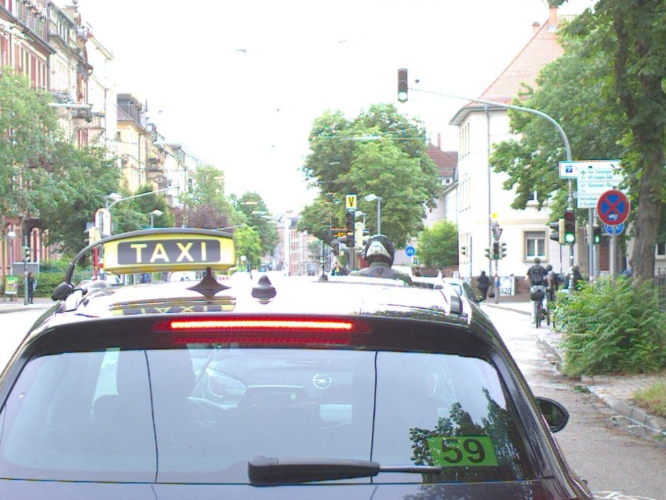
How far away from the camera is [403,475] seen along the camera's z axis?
4.97m

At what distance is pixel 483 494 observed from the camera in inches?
193

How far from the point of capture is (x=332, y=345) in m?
5.39

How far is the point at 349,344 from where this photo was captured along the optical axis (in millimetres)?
5364

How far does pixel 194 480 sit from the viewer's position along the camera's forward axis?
501cm
